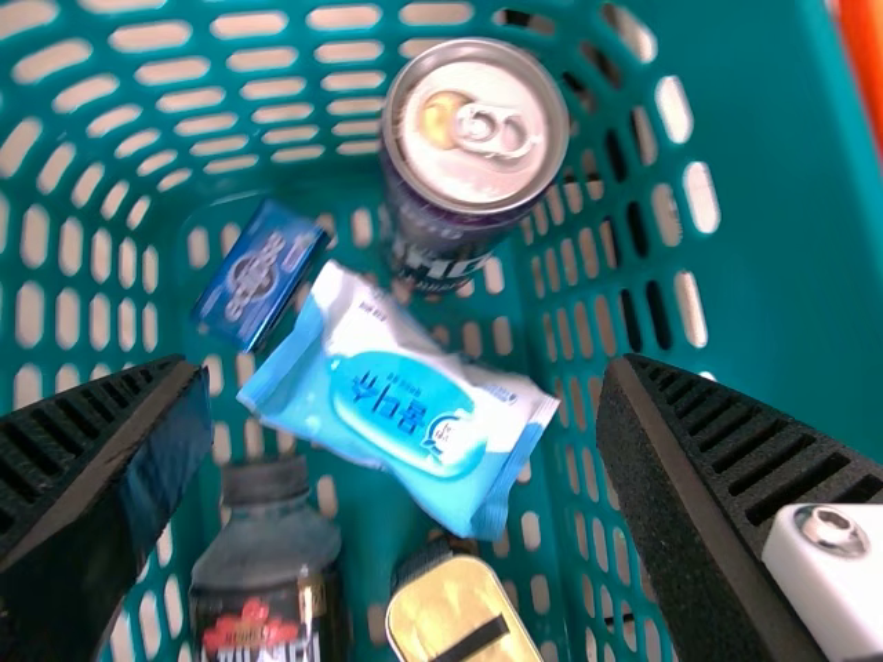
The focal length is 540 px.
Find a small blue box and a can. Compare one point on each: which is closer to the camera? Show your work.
Small blue box: pixel (258, 273), depth ≈ 27.6 cm
Can: pixel (469, 152), depth ≈ 16.1 cm
Compare the depths: 16.1 < 27.6
Closer: can
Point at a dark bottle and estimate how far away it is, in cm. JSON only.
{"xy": [269, 579], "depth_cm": 22.6}
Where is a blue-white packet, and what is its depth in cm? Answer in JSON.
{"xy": [414, 400], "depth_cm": 24.4}
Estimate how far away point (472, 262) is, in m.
0.218
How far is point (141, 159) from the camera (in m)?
0.243
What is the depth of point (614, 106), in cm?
19.6
